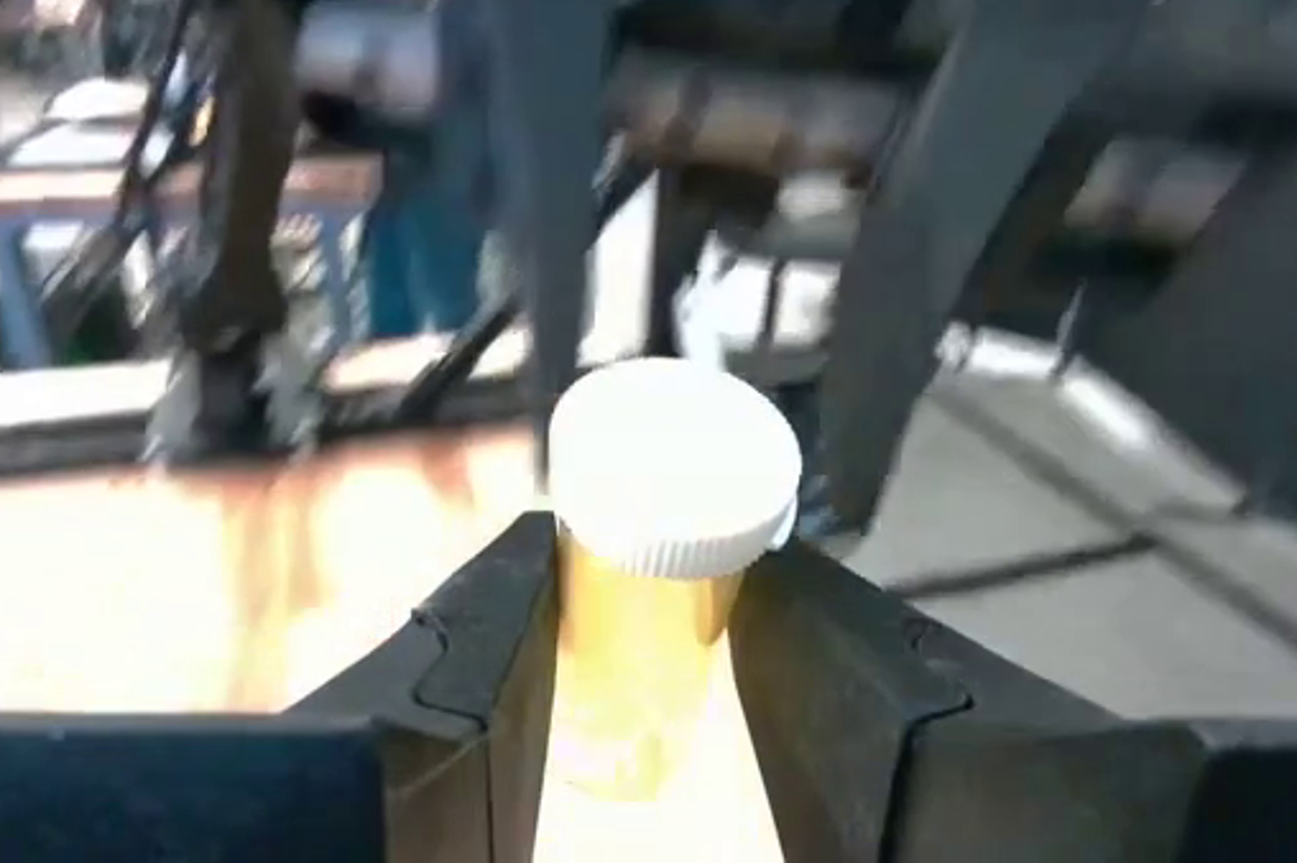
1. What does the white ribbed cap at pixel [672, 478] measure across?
1.1 inches
